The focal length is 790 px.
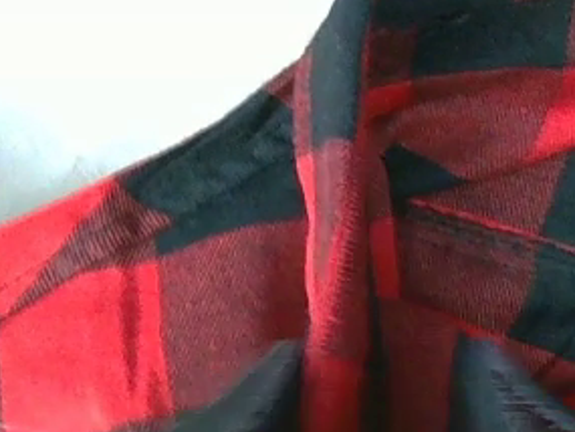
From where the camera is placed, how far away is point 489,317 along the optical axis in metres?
0.176

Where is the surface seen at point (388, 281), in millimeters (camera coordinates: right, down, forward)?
(22, 14, 171)

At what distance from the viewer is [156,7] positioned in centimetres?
27.4

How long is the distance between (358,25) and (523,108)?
52 mm

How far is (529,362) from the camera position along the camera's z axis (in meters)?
0.172

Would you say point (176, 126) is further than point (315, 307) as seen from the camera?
Yes

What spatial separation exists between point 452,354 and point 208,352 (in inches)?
2.01

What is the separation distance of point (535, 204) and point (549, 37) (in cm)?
4.0

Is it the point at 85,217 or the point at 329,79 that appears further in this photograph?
the point at 85,217

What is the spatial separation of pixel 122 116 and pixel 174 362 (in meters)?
0.141

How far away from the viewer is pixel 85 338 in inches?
6.95

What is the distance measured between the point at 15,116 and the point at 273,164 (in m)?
0.157

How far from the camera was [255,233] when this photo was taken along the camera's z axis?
6.99 inches

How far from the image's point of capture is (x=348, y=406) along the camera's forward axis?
131 mm

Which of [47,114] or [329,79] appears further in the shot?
[47,114]

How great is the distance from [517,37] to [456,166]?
0.110ft

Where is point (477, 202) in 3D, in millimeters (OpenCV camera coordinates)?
(45, -3, 180)

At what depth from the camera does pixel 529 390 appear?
0.364 ft

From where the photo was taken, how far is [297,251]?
0.174m

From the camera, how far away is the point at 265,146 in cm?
18.6

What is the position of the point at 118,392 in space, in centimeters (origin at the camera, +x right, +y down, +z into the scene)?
(-3.4, 3.7, 17.0)

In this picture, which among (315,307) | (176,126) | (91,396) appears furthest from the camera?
(176,126)

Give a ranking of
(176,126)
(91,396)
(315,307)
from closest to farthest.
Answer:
(315,307), (91,396), (176,126)
